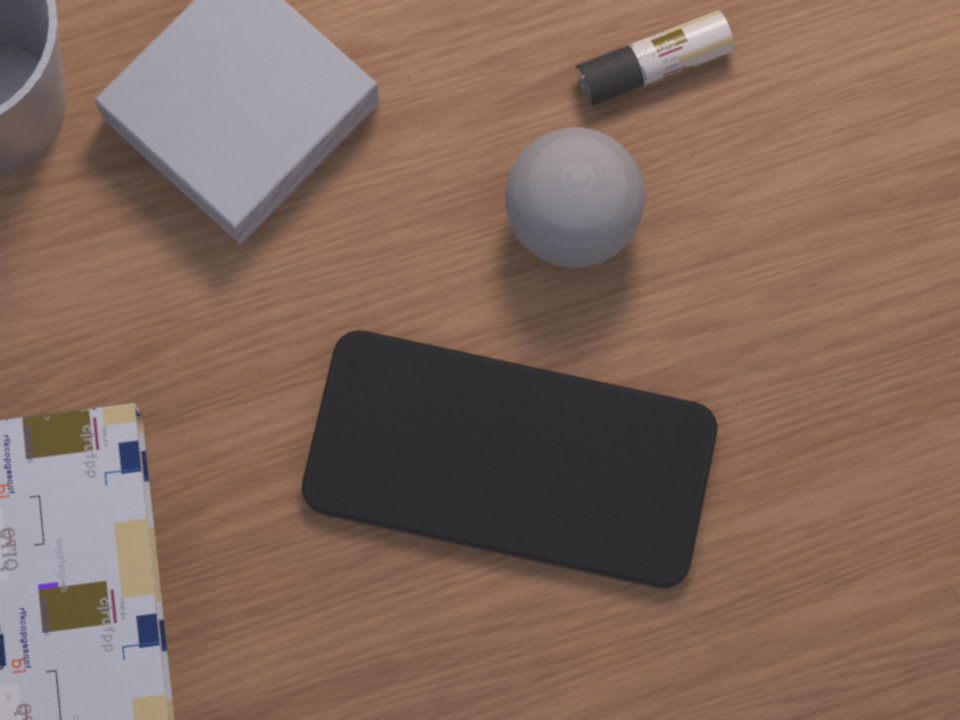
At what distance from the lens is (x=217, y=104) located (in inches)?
38.04

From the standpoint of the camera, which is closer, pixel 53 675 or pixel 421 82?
pixel 53 675

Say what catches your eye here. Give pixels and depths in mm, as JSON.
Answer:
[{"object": "battery", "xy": [654, 58], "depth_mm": 983}, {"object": "ball", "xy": [575, 197], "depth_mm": 930}]

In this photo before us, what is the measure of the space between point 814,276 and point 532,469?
144mm

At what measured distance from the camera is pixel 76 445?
0.939m

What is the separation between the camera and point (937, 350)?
976 mm

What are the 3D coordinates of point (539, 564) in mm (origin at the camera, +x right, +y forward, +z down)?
(24, 955, 83)

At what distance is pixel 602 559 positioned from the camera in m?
0.947

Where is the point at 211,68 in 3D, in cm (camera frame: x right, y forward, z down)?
(-11.0, 97.0, -11.9)

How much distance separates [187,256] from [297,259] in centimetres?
4.6

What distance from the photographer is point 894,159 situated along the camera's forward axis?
0.993 meters

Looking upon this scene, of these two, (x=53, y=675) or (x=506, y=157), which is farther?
(x=506, y=157)

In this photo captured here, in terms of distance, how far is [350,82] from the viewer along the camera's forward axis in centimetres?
96.9

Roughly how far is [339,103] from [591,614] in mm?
232

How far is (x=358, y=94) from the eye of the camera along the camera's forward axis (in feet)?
3.175

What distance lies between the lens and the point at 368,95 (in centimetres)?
97.2

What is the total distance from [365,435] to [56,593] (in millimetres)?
138
